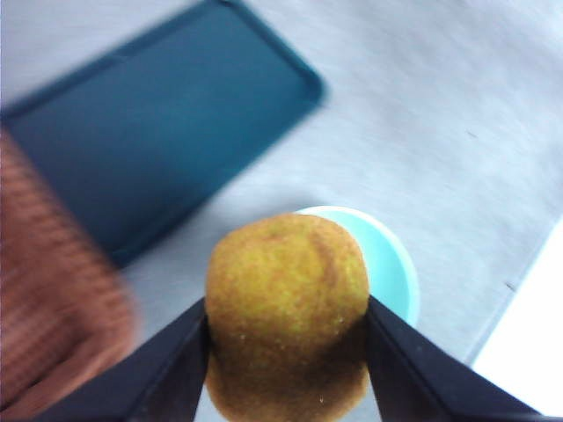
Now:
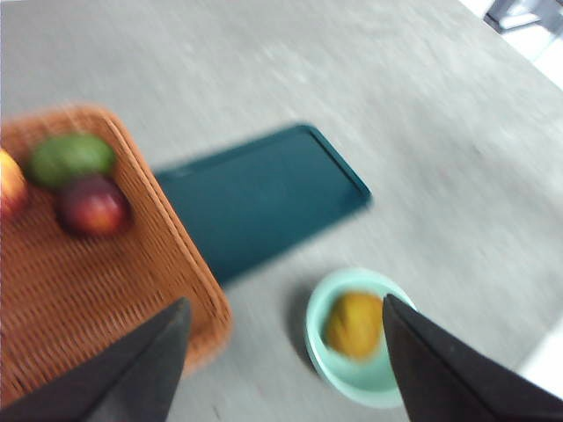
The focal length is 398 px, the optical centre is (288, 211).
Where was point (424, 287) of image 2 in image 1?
[403, 196]
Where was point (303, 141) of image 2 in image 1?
[222, 18]
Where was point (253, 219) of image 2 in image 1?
[163, 146]
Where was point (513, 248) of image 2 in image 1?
[510, 124]
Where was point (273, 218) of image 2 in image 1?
[191, 140]
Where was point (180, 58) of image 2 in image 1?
out of view
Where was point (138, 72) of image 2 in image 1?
out of view
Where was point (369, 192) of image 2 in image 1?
[320, 81]
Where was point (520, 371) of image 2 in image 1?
[526, 278]
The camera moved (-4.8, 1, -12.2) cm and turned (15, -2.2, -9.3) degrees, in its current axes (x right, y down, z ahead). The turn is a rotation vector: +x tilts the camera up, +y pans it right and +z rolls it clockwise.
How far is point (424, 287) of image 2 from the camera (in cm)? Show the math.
Same point in image 1: (403, 196)
Lens distortion: small
Corrected for the turn = (403, 196) rotated by (-15, 2.2, 9.3) degrees = (416, 323)
Parallax in y = 323 - 287 = 36 px
Pixels from centre = 323 - 211 = 112 px
Depth = (focal length * move down - pixels from centre * move ahead) / parallax = (398 * 1 - 112 * (-12.2)) / 36 = (398 - (-1366.4)) / 36 = 1764.4 / 36 = 49.0 cm
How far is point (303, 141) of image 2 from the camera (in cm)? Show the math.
Same point in image 1: (222, 18)
Lens distortion: small
Corrected for the turn = (222, 18) rotated by (-15, 2.2, 9.3) degrees = (264, 129)
Parallax in x = 264 - 303 = -39 px
Pixels from centre = 264 - 288 = -24 px
Depth = (focal length * move right - pixels from centre * move ahead) / parallax = (398 * (-4.8) - (-24) * (-12.2)) / (-39) = (-1910.4 - 292.8) / (-39) = -2203.2 / (-39) = 56.5 cm
